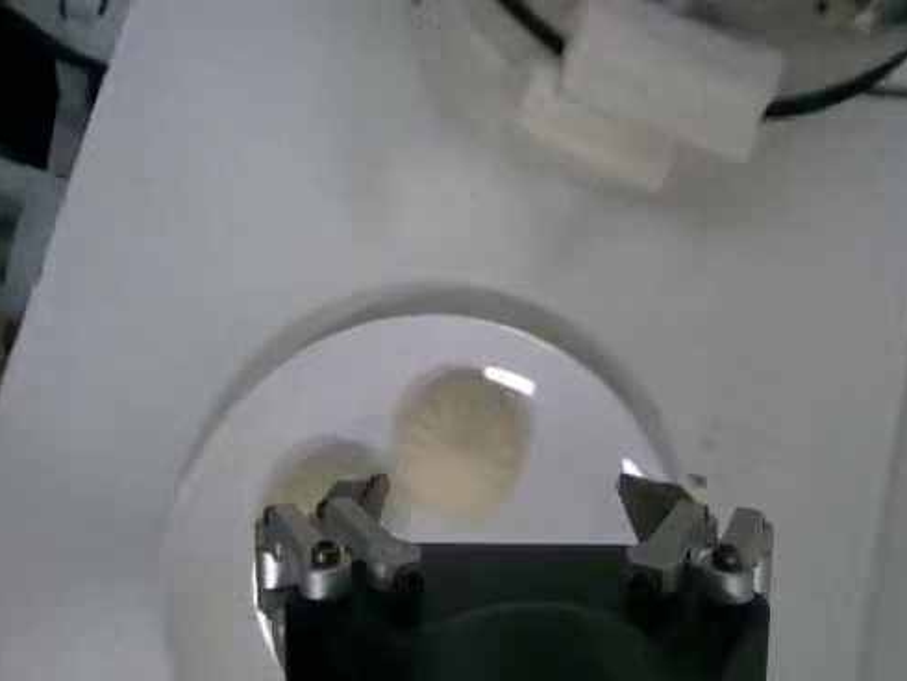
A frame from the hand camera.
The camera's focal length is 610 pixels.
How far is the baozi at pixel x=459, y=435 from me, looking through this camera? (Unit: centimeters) 39.2 cm
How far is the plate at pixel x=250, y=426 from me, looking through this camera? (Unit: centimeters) 35.9 cm
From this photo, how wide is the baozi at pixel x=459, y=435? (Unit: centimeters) 8.6 cm
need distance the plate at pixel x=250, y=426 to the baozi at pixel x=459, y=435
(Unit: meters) 0.128 m
